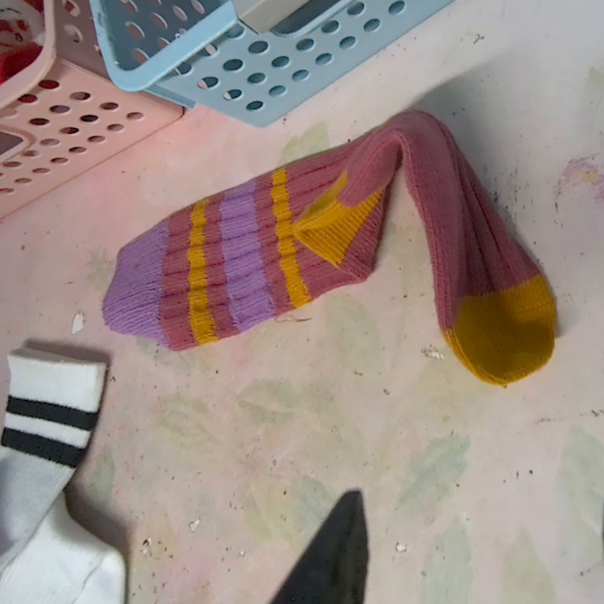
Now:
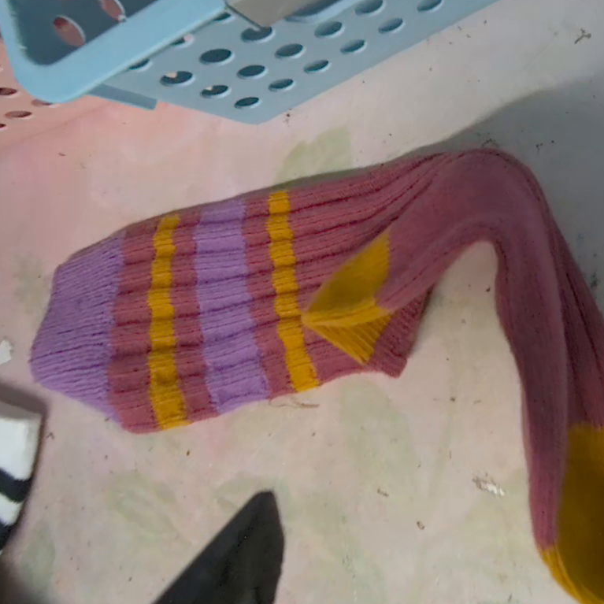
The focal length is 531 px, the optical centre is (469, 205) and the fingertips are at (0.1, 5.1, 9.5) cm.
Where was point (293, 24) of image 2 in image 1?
[280, 38]
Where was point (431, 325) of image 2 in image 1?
[388, 247]
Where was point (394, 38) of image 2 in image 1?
[352, 53]
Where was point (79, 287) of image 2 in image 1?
[136, 257]
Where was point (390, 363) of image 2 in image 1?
[356, 267]
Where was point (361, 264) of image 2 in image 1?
[330, 190]
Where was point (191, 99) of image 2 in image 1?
[217, 101]
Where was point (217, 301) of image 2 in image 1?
[236, 251]
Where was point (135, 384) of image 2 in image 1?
[178, 312]
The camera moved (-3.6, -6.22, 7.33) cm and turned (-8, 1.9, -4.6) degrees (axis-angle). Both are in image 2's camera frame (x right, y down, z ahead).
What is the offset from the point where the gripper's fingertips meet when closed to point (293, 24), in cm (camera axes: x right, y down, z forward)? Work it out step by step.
In image 1: (280, 38)
Lens distortion: small
Without the rotation = (280, 38) rotated by (8, -1.9, 4.6) degrees = (266, -67)
Parallax in y = -67 - 24 = -91 px
Pixels from centre = -67 - 205 = -272 px
Depth = (focal length × move down - pixels from centre × move ahead) / parallax = (531 × (-6.22) - (-272) × 7.33) / (-91) = (-3302.82 - (-1993.76)) / (-91) = -1309.06 / (-91) = 14.4 cm
Right of the camera ≈ -4.8 cm
Down from the camera ≈ -4.6 cm
Offset = (right, down, depth) - fingertips = (-4.8, -4.6, 14.4) - (0.1, 5.1, 9.5) = (-4.9, -9.7, 4.9) cm
Would closing now pinch that exact spot? no
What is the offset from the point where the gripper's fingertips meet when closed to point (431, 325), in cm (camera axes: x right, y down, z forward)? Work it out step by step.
In image 1: (388, 247)
Lens distortion: small
Without the rotation = (388, 247) rotated by (8, -1.9, 4.6) degrees = (370, 165)
Parallax in y = 165 - 325 = -160 px
Pixels from centre = 165 - 205 = -40 px
Depth = (focal length × move down - pixels from centre × move ahead) / parallax = (531 × (-6.22) - (-40) × 7.33) / (-160) = (-3302.82 - (-293.2)) / (-160) = -3009.62 / (-160) = 18.8 cm
Right of the camera ≈ -1.3 cm
Down from the camera ≈ 3.9 cm
Offset = (right, down, depth) - fingertips = (-1.3, 3.9, 18.8) - (0.1, 5.1, 9.5) = (-1.4, -1.2, 9.3) cm
Would closing now pinch that exact spot? no
